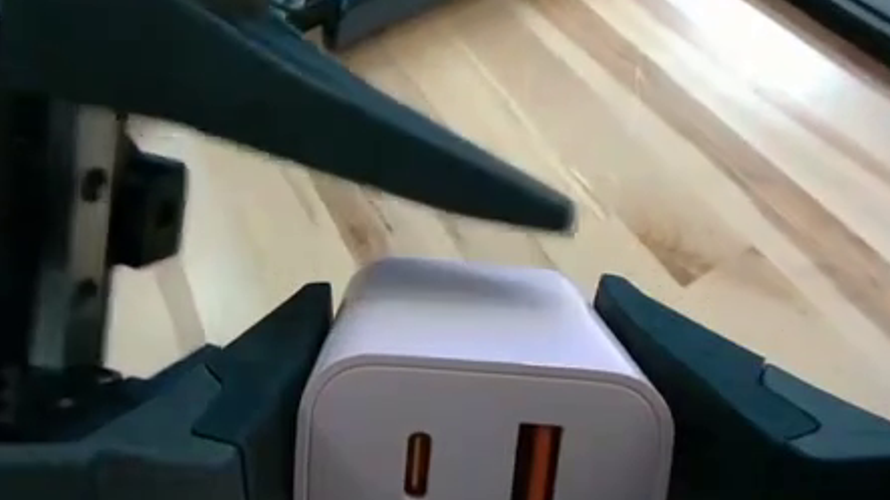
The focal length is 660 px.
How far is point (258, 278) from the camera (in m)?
0.381
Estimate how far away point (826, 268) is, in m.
0.325
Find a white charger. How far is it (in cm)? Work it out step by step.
Position in the image: (485, 430)
Edge pixels: (300, 412), (670, 417)
Size in pixels = √((670 − 300)² + (417 − 412)²) = 370 px
Real size ≈ 4.0 cm
Depth = focal length × real size / size in pixels = 660 × 4.0 / 370 = 7.1 cm
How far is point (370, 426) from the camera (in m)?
0.070
